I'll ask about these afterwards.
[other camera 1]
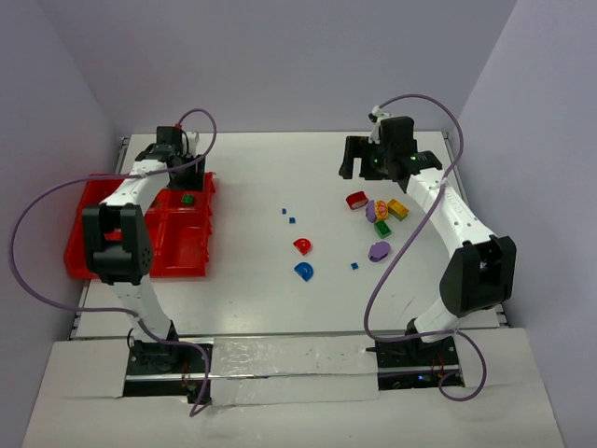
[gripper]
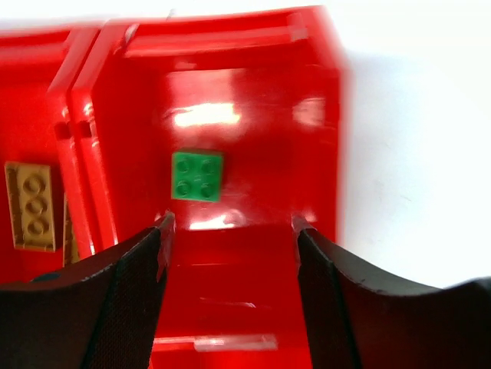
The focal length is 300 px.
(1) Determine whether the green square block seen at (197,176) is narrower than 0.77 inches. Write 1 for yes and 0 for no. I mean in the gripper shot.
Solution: 0
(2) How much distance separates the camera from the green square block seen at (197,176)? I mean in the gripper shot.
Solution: Its depth is about 7.9 inches.
